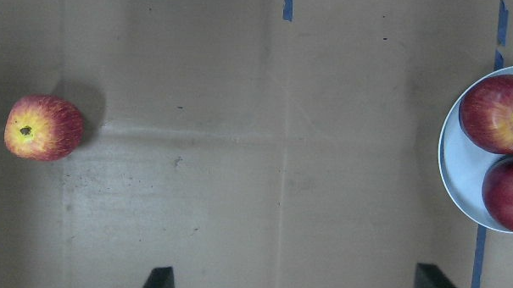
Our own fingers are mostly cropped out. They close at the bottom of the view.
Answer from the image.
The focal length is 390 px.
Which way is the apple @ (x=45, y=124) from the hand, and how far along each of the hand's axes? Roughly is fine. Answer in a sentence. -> It needs 230 mm to the left, 44 mm up and 233 mm forward.
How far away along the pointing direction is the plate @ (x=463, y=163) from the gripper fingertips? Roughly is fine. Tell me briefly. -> Estimated 277 mm.
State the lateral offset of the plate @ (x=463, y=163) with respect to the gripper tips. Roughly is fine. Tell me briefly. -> Roughly 207 mm to the right.
